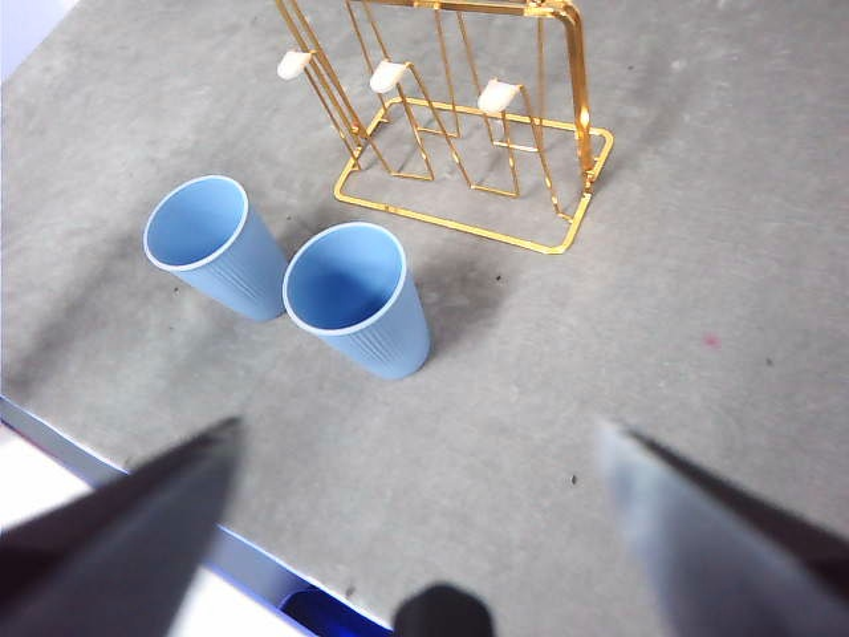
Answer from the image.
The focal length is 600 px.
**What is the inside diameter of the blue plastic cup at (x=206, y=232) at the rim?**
about 0.076 m

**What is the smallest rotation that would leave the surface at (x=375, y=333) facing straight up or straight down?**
about 87°

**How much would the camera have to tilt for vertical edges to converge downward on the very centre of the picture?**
about 31°

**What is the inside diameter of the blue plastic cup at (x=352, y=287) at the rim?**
about 0.078 m

